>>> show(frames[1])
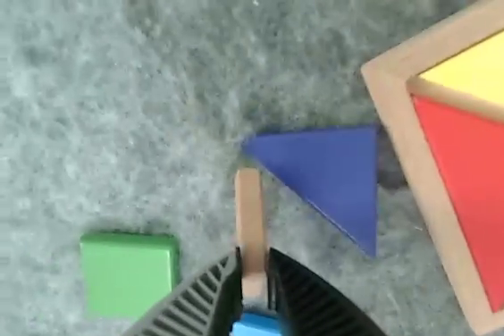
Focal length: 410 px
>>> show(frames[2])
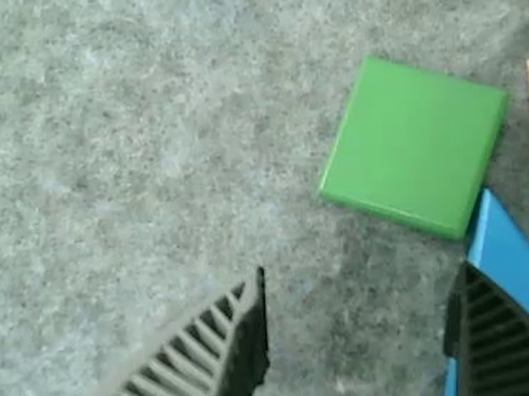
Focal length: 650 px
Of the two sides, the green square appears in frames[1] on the left.
